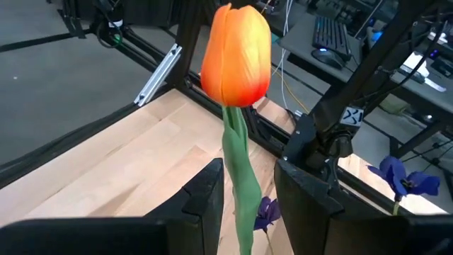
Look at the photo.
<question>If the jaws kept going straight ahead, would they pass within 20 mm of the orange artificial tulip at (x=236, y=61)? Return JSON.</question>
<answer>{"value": false}</answer>
